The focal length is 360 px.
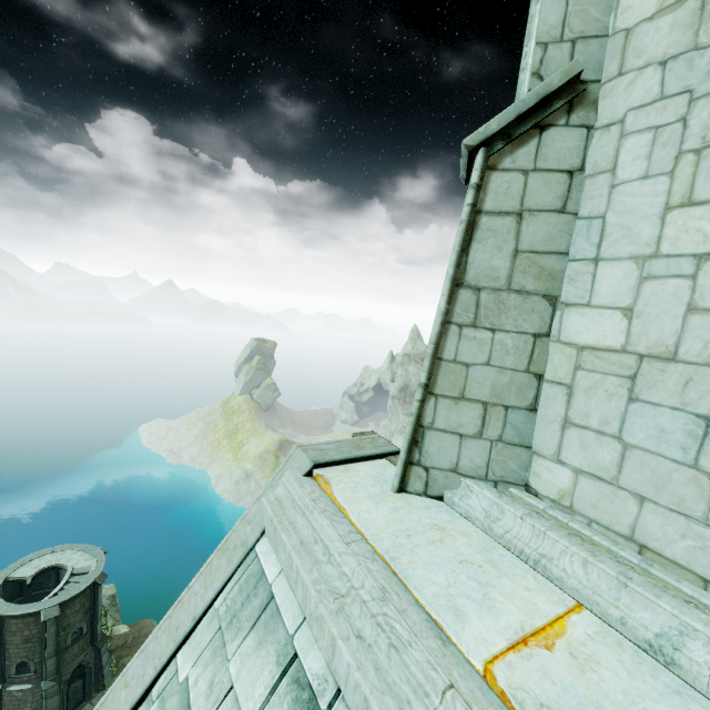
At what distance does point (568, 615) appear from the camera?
2402 millimetres

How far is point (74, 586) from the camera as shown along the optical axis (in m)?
26.4

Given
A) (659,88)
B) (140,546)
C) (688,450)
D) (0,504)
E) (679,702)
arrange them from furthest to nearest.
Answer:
1. (0,504)
2. (140,546)
3. (659,88)
4. (688,450)
5. (679,702)

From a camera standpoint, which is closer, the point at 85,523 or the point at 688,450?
the point at 688,450

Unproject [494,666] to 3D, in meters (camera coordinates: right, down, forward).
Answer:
(0.78, 1.75, 1.99)

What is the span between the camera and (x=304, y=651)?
273cm

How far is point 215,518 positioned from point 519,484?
6998cm

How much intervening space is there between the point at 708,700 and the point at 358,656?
194 cm

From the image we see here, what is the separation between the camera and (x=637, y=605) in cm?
230

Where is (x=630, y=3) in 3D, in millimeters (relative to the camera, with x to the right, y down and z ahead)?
(2151, -2739, 2770)

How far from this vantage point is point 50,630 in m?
24.3

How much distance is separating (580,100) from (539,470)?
3.25 m

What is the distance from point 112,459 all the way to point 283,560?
92579 mm

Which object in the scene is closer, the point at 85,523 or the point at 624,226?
the point at 624,226

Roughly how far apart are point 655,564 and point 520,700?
1.52 m

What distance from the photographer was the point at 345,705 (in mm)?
2311

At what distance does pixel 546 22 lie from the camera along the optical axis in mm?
2998

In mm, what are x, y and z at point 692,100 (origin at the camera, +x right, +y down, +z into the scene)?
(2323, -1751, 2441)

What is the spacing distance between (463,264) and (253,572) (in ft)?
12.2

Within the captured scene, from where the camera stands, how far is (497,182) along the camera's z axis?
3.21 meters

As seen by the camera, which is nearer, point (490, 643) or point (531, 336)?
point (490, 643)

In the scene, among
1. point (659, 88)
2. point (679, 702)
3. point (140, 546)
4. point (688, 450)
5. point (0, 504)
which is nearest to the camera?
point (679, 702)

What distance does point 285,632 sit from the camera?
116 inches
